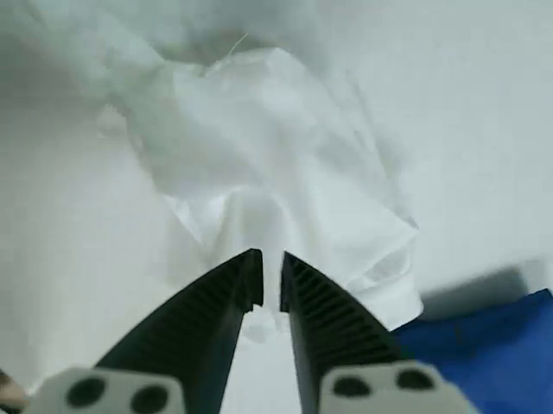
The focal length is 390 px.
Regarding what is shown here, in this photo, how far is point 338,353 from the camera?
87 mm

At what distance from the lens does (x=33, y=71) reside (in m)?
0.171

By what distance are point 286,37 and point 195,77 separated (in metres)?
0.044

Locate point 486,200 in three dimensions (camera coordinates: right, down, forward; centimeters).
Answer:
(10.4, -0.4, 20.3)

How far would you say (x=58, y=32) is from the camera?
0.545 ft

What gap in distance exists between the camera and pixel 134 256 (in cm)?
20.6

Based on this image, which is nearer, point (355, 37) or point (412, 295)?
point (355, 37)

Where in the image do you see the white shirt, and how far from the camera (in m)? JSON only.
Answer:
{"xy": [260, 130], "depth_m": 0.183}

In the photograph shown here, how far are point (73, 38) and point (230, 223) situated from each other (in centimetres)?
10.7

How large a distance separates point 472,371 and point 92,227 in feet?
0.685

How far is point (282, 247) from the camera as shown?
0.200 meters

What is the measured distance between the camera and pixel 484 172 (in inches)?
7.79

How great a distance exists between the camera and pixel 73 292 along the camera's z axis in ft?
0.699

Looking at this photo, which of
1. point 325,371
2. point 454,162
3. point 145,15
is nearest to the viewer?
point 325,371

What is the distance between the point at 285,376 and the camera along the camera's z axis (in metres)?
0.241

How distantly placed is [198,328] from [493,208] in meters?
0.173

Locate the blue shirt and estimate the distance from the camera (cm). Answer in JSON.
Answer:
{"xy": [492, 354], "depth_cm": 20.2}

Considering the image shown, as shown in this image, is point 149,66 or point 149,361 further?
point 149,66

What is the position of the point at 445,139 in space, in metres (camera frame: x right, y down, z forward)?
(0.078, -0.033, 0.191)
